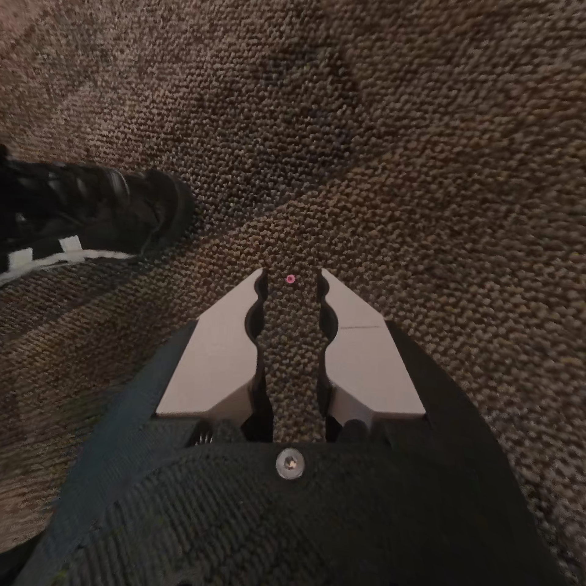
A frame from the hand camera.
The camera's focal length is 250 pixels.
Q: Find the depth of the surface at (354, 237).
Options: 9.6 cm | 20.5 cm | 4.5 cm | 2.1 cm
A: 20.5 cm
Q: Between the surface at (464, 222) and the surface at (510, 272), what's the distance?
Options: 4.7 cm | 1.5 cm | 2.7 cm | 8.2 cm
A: 4.7 cm
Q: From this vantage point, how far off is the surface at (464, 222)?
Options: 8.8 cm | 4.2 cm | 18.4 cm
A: 18.4 cm
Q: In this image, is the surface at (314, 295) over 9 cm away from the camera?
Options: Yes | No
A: Yes
